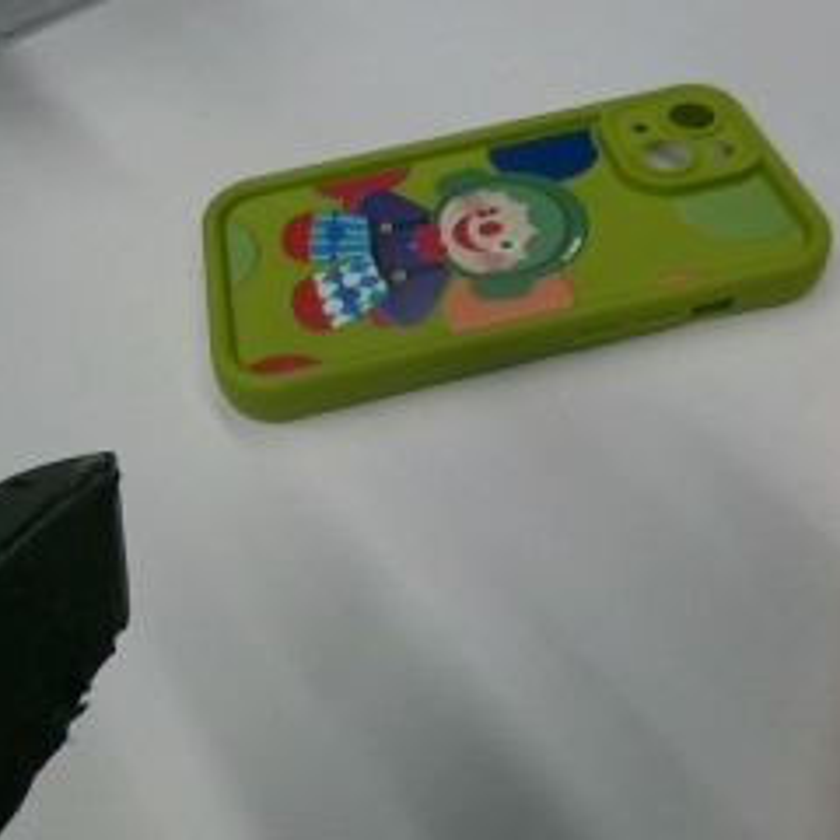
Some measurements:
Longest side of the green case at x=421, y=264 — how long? Maybe 0.149 m.
